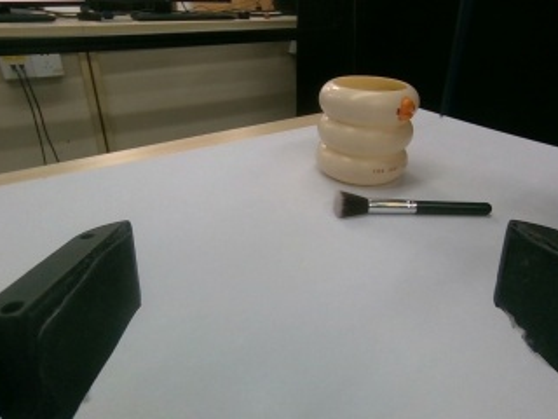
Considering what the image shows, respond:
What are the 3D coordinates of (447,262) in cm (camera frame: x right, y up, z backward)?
(13.1, -4.2, -29.5)

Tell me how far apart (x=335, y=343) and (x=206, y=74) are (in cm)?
161.1

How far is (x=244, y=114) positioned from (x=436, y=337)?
1727 mm

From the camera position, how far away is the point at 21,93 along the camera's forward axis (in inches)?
49.19

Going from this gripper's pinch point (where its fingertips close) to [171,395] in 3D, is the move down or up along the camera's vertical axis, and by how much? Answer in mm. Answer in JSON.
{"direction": "down", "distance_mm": 87}

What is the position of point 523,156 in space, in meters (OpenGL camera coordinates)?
(0.320, 0.070, -0.493)

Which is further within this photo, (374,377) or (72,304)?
(374,377)

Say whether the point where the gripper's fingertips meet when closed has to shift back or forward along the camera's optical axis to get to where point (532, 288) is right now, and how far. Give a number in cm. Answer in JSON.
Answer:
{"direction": "back", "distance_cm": 3.4}

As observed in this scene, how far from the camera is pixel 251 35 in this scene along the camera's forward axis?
126.4cm

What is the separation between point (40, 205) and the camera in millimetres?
355

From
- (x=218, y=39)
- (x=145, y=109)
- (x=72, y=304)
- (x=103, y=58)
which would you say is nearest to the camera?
(x=72, y=304)

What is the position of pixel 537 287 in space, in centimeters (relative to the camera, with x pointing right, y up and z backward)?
(5.4, -1.6, -7.8)

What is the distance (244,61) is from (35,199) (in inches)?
60.26

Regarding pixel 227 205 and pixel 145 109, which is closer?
pixel 227 205

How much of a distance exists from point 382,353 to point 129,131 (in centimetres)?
154.0

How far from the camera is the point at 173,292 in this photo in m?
0.258

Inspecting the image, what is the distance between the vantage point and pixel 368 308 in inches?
9.82

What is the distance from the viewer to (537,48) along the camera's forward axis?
96.0 cm

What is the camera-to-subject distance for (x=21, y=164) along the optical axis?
1.331 metres

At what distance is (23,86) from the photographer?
1245 millimetres

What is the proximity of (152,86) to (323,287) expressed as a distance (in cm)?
148.1

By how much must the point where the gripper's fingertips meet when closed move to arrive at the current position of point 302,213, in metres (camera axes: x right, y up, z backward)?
(0.013, 0.003, -0.242)

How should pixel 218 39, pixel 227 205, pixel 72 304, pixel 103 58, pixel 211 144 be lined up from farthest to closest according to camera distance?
pixel 103 58, pixel 218 39, pixel 211 144, pixel 227 205, pixel 72 304

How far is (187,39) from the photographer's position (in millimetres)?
1141

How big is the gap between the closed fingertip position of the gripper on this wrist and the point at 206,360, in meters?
0.134

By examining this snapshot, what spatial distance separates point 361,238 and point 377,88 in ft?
0.640

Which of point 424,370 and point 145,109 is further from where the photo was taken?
point 145,109
